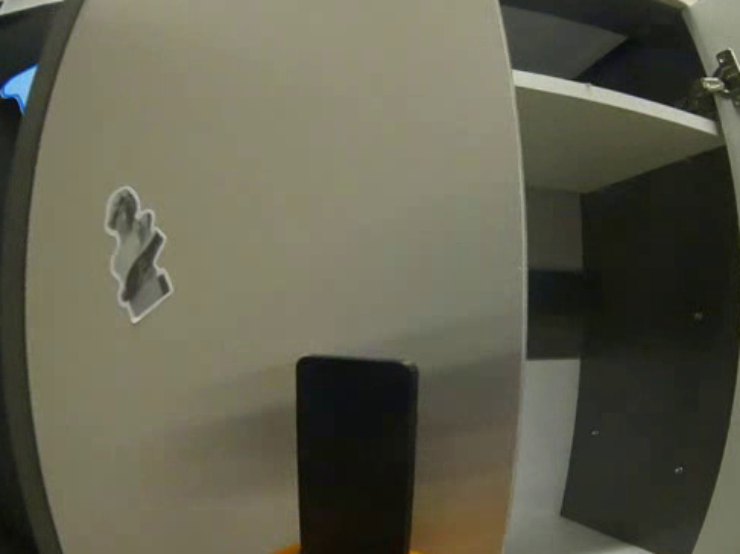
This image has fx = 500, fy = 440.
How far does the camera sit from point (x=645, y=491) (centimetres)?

Somewhere near 38.7 cm.

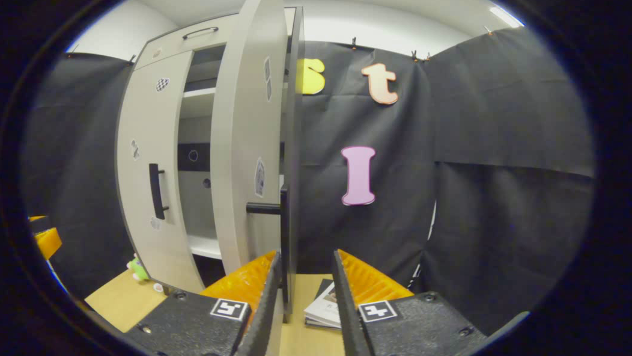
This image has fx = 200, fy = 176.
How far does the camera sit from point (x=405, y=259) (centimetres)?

Somewhere near 67.8 cm.

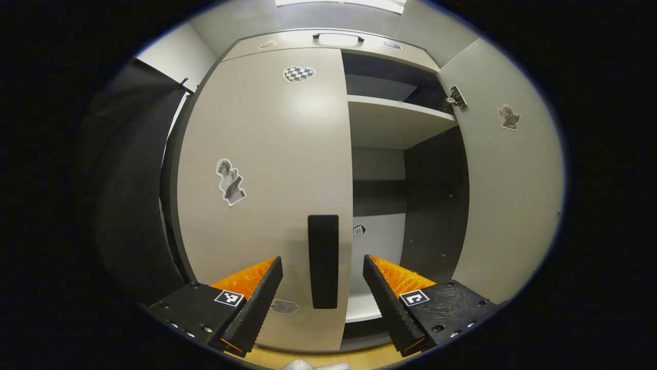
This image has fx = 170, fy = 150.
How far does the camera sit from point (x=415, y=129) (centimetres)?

Somewhere near 30.6 cm.

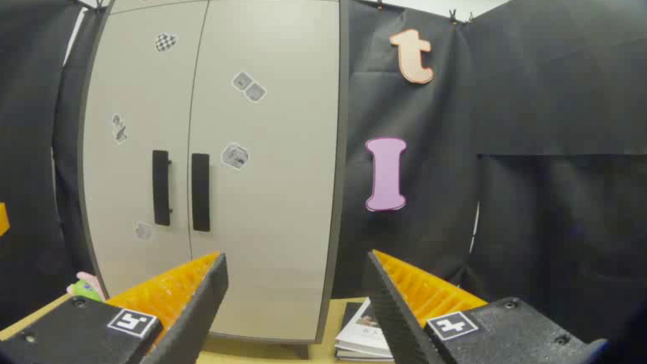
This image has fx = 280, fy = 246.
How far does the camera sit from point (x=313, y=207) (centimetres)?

Somewhere near 46.1 cm.

